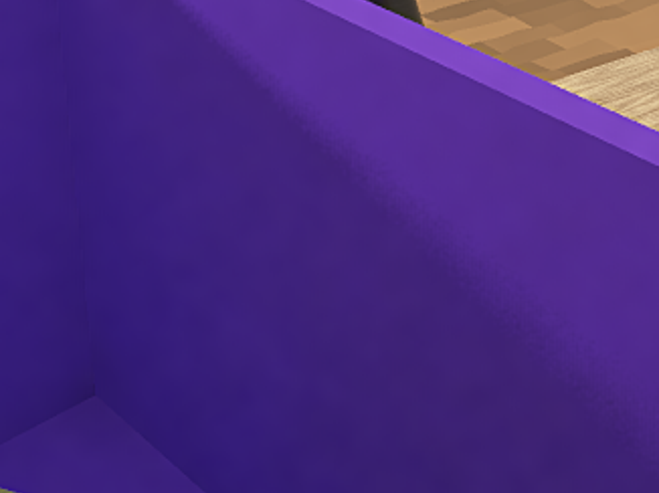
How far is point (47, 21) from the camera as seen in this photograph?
0.41 meters

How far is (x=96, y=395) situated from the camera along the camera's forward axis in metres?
0.51

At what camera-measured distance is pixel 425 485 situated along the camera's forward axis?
0.35 m

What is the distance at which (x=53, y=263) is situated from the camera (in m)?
0.46

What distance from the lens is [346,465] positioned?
1.255 feet

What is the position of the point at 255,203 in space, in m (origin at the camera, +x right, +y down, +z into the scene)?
(-0.022, -0.013, 0.365)

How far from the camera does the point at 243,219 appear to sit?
14.70 inches

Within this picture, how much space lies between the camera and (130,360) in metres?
0.47

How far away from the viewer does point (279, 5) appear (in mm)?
321

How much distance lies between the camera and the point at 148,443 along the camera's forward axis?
48.6 cm
